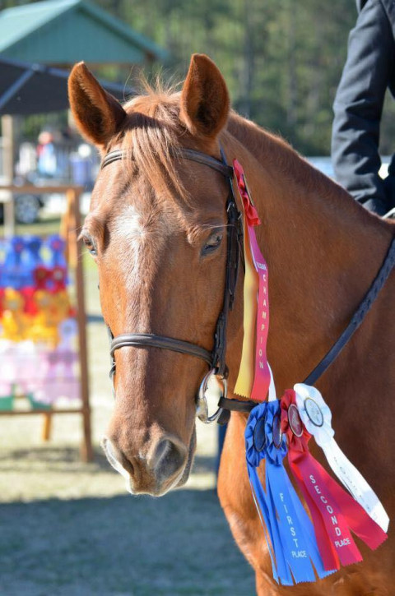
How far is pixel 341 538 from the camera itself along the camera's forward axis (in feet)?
13.4

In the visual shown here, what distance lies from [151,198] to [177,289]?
252 millimetres

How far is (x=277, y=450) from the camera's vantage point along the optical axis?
4262 millimetres

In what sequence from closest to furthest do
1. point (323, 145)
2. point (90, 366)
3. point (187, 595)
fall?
1. point (187, 595)
2. point (90, 366)
3. point (323, 145)

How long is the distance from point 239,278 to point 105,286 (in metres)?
0.39

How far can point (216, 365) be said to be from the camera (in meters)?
3.80

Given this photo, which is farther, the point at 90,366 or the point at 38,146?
the point at 38,146

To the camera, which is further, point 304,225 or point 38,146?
point 38,146

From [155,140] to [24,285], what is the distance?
8.28 metres

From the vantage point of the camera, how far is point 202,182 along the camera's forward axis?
12.6ft

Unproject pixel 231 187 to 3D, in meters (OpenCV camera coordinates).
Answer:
(0.09, -0.28, 3.92)

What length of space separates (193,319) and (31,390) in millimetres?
8401

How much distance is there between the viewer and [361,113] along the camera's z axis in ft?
18.7

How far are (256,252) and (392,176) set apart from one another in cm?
177

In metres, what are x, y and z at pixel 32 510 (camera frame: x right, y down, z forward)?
(-1.13, 1.46, 10.41)

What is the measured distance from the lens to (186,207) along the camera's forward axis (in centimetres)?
369

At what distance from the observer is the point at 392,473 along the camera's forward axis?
14.0ft

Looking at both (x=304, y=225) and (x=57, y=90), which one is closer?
(x=304, y=225)

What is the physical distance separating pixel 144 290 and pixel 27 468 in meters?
8.59

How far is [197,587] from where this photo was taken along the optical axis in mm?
8109

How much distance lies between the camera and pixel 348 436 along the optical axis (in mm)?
4367

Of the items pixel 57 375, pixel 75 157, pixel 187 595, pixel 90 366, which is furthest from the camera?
pixel 75 157

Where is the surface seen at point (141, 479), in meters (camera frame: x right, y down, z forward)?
(-0.13, 0.42, 3.47)
